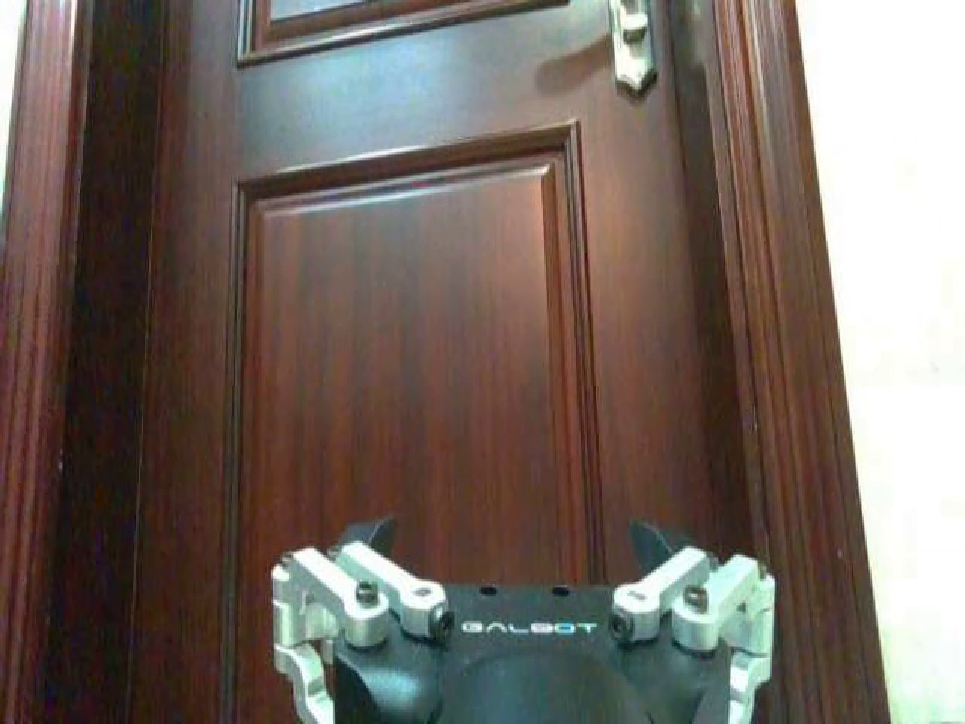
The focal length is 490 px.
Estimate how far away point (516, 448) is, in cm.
56.0
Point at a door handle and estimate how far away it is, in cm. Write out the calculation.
Pixel: (635, 68)
Edge pixels: (614, 48), (651, 45)
Size in pixels = √((651 − 614)² + (48 − 45)²) = 37 px
Real size ≈ 4.4 cm
Distance from the camera = focal length × real size ÷ size in pixels = 490 × 4.4 ÷ 37 = 58.3 cm
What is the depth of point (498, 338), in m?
0.580
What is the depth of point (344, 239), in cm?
62.9
